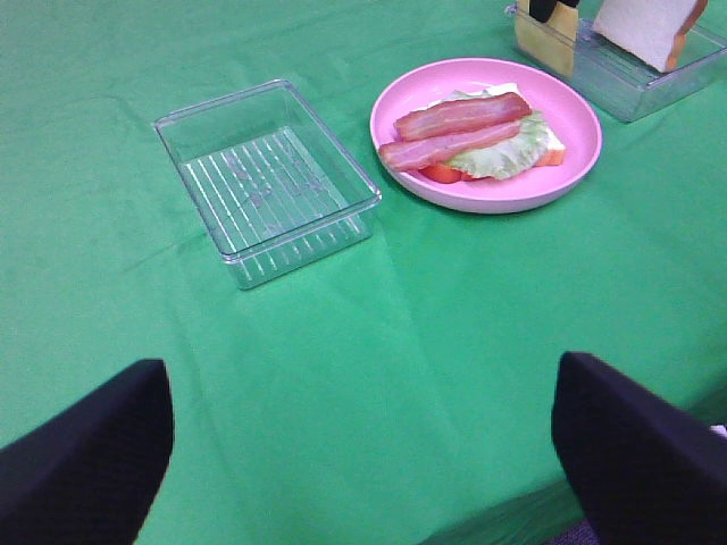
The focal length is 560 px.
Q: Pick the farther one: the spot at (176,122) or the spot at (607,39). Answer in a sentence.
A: The farther one is the spot at (607,39).
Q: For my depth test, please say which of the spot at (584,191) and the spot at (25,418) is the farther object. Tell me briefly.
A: Looks like the spot at (584,191).
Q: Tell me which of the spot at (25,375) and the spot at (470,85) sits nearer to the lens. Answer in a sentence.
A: The spot at (25,375) sits closer.
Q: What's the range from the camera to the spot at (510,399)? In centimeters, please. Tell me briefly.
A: About 37.8 cm from the camera.
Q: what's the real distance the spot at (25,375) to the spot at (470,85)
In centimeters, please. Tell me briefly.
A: Roughly 47.5 cm.
